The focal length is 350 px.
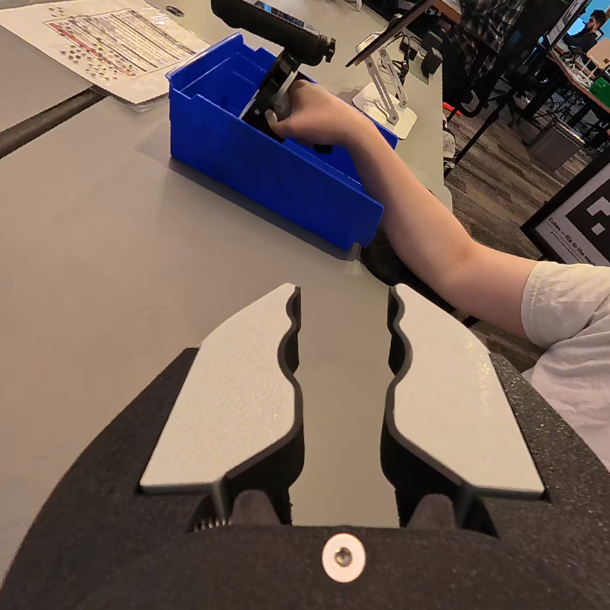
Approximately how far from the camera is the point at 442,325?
0.100 m

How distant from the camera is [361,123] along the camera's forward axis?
16.45 inches

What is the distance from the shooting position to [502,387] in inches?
3.07

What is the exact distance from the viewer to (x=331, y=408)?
37.3 centimetres

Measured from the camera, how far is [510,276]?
444 millimetres

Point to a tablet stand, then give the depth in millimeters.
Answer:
(386, 102), 888 millimeters

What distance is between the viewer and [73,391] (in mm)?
301

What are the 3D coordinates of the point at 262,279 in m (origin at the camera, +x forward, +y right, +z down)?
(0.433, -0.046, -0.030)

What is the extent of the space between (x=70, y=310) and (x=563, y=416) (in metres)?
0.502

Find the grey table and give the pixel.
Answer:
(63,299)

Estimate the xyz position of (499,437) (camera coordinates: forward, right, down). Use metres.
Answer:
(0.067, 0.040, 0.027)

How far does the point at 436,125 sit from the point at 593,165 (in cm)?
52.7

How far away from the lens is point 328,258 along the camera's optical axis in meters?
0.498

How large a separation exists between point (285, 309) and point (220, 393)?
37 millimetres

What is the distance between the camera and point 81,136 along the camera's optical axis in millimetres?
450

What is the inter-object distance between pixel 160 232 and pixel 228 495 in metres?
0.395

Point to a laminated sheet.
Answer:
(108, 38)
